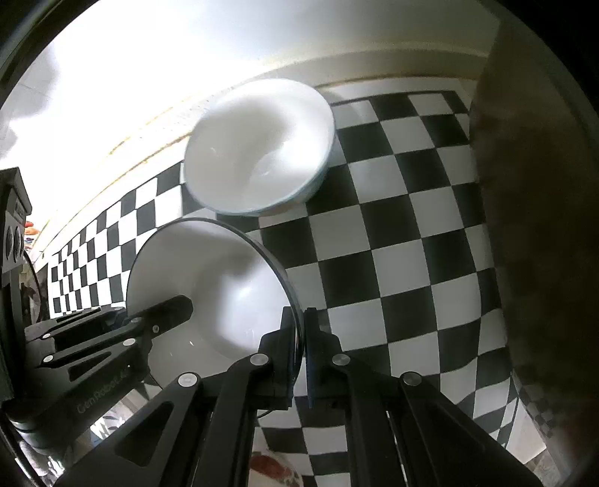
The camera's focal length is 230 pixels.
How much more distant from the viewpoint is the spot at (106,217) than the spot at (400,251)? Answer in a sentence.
Measured from the camera, the spot at (106,217) sits behind the spot at (400,251) by 8.9 cm.

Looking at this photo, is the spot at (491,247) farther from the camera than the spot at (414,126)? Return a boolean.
False

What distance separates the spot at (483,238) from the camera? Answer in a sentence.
Judging by eye, the spot at (483,238) is 14.8 cm from the camera.

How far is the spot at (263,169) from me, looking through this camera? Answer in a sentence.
The distance from the camera to the spot at (263,169) is 19.2 cm.

